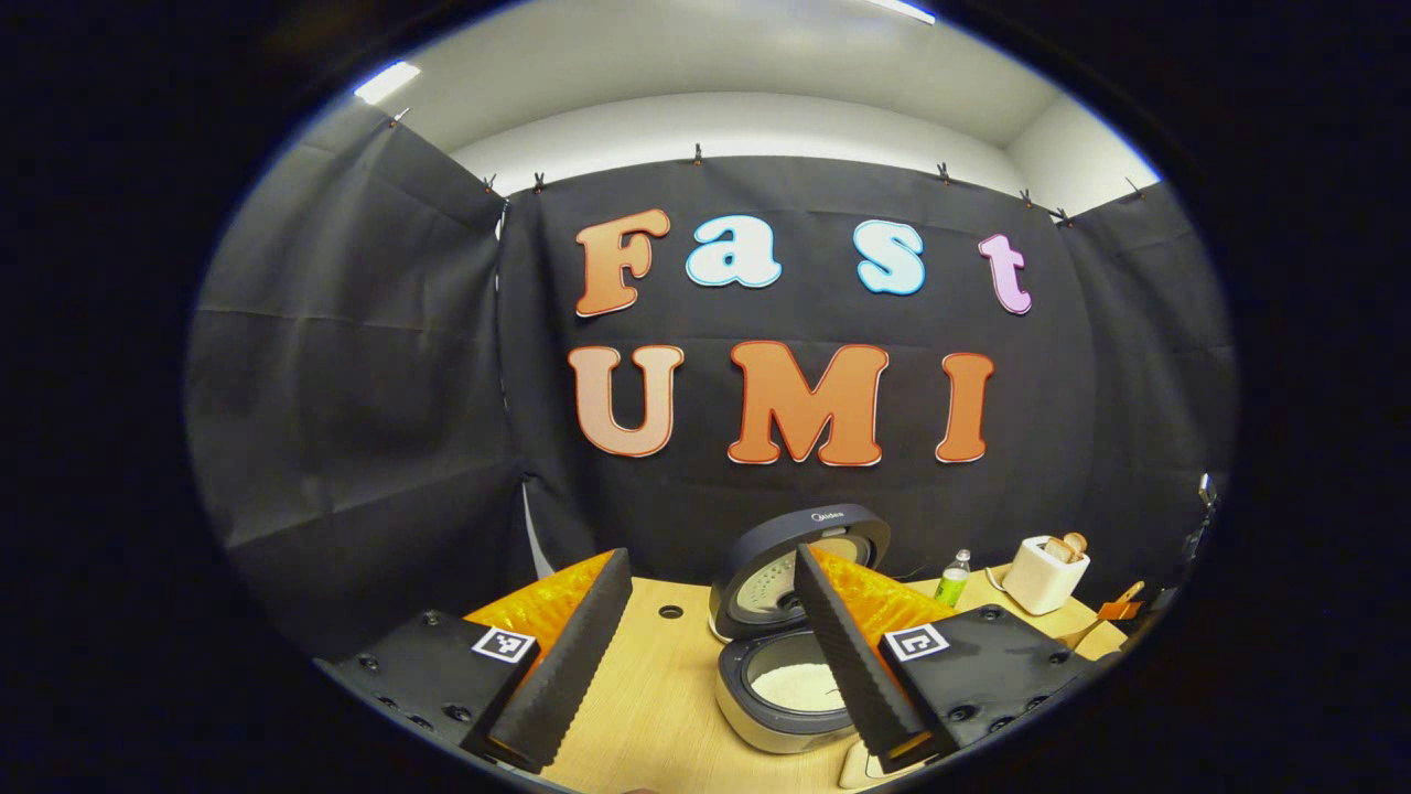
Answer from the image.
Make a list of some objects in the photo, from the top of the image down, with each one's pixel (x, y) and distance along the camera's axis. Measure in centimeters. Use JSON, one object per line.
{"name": "orange letter", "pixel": [613, 246], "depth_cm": 87.2}
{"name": "blue letter", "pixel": [746, 259], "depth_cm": 81.0}
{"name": "blue letter", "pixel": [892, 264], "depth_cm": 73.8}
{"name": "orange letter", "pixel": [593, 366], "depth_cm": 91.4}
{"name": "orange letter", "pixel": [968, 373], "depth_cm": 71.4}
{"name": "orange letter", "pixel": [776, 390], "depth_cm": 80.8}
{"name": "green bottle", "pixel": [956, 575], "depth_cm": 50.8}

